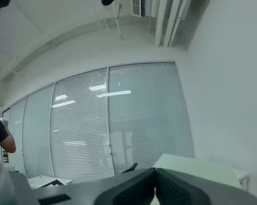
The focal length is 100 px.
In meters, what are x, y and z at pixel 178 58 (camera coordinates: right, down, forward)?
(0.792, -0.779, 1.428)

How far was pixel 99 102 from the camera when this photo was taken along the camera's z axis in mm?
1381

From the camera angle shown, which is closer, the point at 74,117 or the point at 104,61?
the point at 74,117

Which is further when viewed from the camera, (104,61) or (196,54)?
(104,61)

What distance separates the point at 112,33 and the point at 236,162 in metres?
2.784

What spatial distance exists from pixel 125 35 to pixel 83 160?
2220mm

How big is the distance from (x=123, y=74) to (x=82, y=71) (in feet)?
2.300

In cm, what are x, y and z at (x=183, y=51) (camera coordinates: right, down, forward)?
(90.7, -94.9, 146.9)

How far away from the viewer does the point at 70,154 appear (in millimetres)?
1217

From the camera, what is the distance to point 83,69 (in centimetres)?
164.2

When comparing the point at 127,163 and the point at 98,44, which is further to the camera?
the point at 98,44

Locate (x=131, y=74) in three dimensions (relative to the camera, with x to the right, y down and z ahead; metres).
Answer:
(0.038, -0.423, 1.458)

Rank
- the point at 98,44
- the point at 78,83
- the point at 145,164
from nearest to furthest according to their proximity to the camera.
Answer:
the point at 145,164 < the point at 78,83 < the point at 98,44

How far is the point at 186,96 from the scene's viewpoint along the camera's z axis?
3.866 feet

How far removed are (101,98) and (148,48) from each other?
111.2cm

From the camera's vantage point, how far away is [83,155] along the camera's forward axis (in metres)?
1.182

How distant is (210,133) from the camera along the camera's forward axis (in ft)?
3.000

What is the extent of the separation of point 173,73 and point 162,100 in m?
0.486

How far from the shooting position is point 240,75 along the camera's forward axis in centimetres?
46.9

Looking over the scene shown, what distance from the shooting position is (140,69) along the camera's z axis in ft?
4.784

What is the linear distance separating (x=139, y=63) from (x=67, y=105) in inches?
50.33

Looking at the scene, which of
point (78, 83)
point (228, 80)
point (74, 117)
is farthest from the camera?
point (78, 83)

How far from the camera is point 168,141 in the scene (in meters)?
1.042
